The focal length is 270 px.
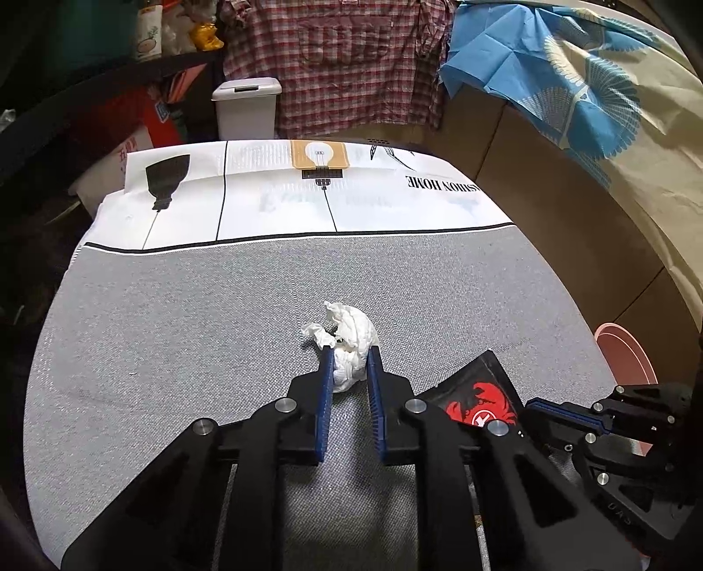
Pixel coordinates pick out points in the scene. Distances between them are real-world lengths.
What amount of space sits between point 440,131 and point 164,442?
45.03 inches

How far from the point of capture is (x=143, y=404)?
10.3cm

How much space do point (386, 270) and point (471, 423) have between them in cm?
12.0

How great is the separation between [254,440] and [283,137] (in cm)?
100.5

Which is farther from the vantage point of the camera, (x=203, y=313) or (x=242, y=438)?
(x=203, y=313)

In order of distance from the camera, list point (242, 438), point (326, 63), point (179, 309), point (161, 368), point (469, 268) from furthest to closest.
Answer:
point (326, 63) > point (469, 268) > point (179, 309) > point (161, 368) > point (242, 438)

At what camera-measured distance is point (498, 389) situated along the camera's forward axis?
0.14m

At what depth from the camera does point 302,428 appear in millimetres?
72

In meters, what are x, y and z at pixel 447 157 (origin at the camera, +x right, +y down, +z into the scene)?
(0.358, -0.484, 0.893)

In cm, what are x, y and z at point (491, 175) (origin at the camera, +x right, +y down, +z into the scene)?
(42.5, -33.7, 69.3)

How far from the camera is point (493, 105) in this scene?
0.60 meters

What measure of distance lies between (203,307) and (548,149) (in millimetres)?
738

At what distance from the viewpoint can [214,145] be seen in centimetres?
22.5

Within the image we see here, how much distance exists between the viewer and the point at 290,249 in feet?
0.64

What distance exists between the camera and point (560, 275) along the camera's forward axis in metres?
0.50

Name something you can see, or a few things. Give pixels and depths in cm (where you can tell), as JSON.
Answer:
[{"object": "packet", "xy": [479, 395], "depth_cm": 13.8}, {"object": "grey tablecloth", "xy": [175, 330], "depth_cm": 13.7}, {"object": "white lidded bin", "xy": [246, 110], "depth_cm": 58.3}, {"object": "pink bin", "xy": [625, 355]}, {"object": "crumpled white tissue", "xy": [351, 333], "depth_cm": 13.0}]

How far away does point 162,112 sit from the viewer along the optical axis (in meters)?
0.41

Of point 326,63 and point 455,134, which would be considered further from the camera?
point 455,134
